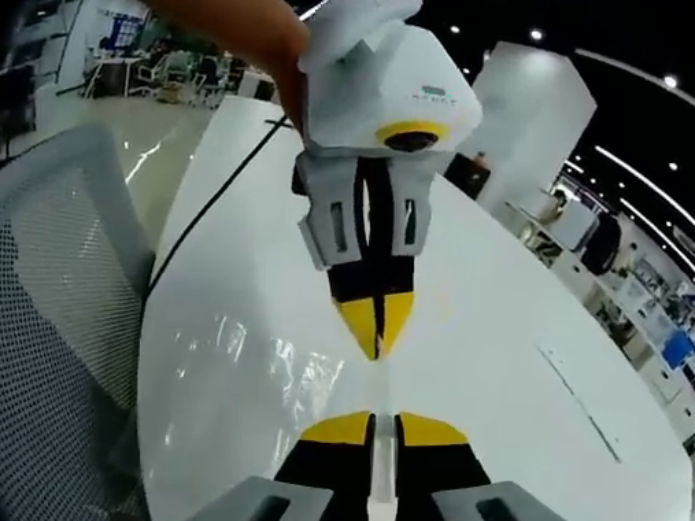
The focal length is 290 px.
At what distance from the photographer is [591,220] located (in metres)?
1.70

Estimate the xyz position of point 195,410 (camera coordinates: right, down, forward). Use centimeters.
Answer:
(-11.6, 10.8, 17.3)

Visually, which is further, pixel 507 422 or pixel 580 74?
pixel 580 74

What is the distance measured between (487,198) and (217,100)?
4.45 metres

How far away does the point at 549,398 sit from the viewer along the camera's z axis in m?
0.32

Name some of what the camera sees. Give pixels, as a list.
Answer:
- white mesh chair (39,292)
- black cable (214,199)
- bag (379,391)

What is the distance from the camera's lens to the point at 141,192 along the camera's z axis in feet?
5.91

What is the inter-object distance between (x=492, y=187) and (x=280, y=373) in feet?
8.85

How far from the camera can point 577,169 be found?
14.119ft

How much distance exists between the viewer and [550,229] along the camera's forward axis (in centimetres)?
197.7

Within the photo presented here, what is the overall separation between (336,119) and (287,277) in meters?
0.25

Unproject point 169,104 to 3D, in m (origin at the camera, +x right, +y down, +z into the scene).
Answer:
(-3.248, -2.766, 3.914)

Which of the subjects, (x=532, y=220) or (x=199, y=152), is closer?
(x=199, y=152)

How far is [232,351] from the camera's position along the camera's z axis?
230 millimetres

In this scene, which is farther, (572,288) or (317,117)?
(572,288)

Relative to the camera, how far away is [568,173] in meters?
4.50

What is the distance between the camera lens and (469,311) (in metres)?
0.44

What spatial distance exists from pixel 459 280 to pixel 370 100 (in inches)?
18.87
